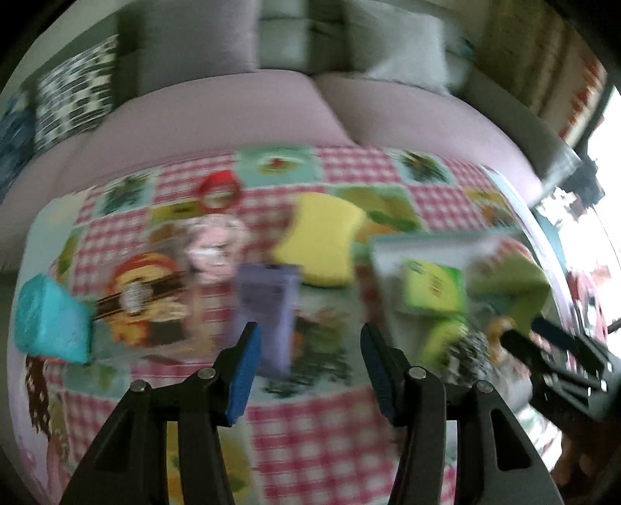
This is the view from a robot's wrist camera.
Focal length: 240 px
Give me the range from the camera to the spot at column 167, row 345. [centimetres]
14.3 cm
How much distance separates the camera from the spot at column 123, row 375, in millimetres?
169 mm
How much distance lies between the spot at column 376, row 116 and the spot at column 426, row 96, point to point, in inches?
13.4 in
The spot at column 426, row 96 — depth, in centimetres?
56.3 cm
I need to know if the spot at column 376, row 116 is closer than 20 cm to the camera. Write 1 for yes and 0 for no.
0
